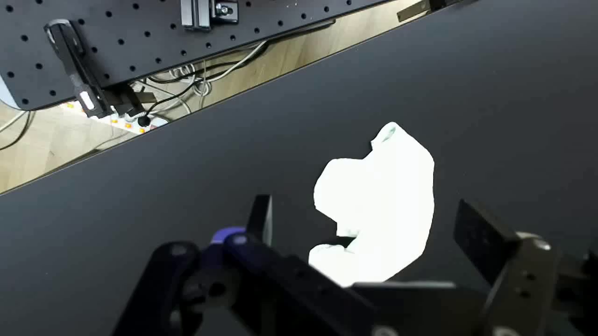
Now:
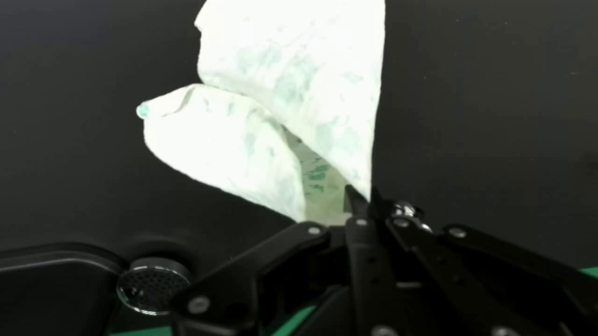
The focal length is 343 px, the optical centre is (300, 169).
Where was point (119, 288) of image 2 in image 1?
out of view
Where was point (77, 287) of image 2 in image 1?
out of view
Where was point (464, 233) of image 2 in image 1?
on the gripper
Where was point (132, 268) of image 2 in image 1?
out of view
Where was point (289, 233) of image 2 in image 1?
on the gripper
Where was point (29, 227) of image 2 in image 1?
out of view
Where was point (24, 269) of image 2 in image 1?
out of view
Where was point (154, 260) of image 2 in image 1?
out of view
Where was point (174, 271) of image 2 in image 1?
out of view
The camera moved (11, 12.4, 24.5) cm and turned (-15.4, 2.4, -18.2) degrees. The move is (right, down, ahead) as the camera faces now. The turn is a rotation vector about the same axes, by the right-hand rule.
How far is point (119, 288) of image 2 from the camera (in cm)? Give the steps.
Same point in image 1: out of view, so can't triangulate
Depth ≈ 41.5 cm
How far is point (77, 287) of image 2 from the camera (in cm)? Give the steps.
Same point in image 1: out of view, so can't triangulate
Depth ≈ 39.9 cm
